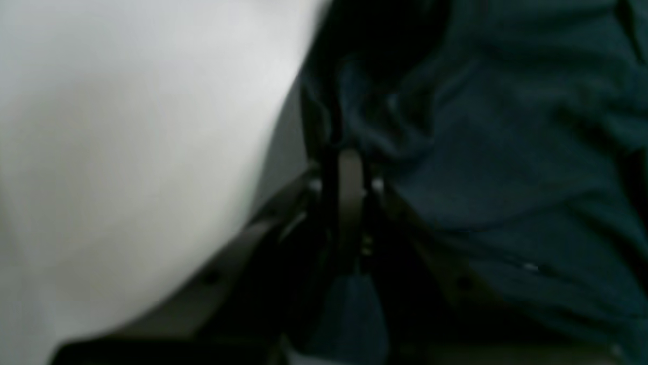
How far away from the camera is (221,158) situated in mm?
135

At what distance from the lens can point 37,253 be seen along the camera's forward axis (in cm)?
11.6

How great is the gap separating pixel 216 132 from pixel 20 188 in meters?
0.075

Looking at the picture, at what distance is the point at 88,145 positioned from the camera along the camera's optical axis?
0.121 metres

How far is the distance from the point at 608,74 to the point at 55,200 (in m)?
0.348

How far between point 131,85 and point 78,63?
0.78 inches

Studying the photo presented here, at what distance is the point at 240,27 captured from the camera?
138mm

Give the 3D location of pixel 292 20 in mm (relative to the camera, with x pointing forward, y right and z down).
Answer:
(145, -15, -79)

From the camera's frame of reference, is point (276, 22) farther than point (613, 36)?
No

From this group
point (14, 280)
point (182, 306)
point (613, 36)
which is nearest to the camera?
point (182, 306)

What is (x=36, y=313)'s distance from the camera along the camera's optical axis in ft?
0.380

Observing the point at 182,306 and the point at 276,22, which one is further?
the point at 276,22

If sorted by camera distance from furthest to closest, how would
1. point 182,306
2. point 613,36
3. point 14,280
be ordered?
point 613,36 → point 14,280 → point 182,306

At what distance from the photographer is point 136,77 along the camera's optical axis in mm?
126

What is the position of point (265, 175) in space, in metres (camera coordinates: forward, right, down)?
(0.141, -0.027, -0.003)

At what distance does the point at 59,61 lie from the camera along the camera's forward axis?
118 mm

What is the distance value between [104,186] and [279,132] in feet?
0.249

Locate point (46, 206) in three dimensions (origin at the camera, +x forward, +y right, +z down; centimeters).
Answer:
(11.7, -10.8, 1.0)

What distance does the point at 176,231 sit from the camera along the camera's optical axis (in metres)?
0.130

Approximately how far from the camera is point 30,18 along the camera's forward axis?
115 mm

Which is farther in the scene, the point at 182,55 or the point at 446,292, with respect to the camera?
the point at 182,55

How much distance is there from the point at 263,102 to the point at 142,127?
0.171 feet
